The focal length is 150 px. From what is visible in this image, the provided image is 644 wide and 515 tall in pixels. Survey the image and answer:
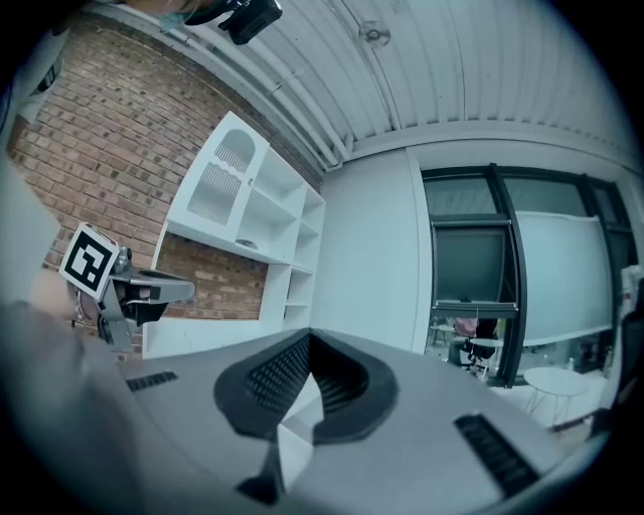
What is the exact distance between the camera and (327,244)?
1473mm

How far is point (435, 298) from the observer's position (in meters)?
1.12

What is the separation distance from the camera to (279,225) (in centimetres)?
107.9

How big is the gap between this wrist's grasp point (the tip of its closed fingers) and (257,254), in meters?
0.79

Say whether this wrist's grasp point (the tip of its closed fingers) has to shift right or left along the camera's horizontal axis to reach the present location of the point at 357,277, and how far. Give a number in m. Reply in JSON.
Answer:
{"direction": "right", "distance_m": 0.342}

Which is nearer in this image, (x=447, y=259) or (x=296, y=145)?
(x=447, y=259)

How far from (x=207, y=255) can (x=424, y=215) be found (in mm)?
1601

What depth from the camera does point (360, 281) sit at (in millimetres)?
1220

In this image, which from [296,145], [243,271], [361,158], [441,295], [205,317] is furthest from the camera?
[361,158]

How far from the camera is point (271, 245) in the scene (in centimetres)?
106.6

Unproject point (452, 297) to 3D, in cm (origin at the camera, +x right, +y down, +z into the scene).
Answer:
(122.9, 37.5, 109.4)

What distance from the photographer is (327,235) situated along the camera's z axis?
4.932 ft

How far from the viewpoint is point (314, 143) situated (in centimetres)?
137.8

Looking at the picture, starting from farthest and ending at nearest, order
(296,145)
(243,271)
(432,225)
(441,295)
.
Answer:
(296,145), (432,225), (441,295), (243,271)

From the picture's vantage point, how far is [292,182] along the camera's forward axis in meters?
1.06

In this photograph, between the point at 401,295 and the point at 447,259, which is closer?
the point at 401,295

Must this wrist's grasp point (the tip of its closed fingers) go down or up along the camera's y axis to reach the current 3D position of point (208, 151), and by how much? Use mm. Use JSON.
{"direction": "up", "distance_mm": 503}

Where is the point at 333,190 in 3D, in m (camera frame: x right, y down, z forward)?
(0.182, -0.754, 1.654)

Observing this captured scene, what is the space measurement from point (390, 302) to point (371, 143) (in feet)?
5.46

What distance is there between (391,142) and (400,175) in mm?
416

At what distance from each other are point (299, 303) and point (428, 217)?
1.23 metres

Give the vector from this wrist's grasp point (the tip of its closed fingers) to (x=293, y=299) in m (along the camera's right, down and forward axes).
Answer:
(-0.189, 0.294, 1.079)

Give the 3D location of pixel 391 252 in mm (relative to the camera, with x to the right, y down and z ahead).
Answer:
(601, -26, 1156)

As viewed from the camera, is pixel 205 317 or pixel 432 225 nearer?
pixel 205 317

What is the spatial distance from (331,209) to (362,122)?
106.0cm

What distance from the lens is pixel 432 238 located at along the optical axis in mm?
1253

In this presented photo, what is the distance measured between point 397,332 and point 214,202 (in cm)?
137.3
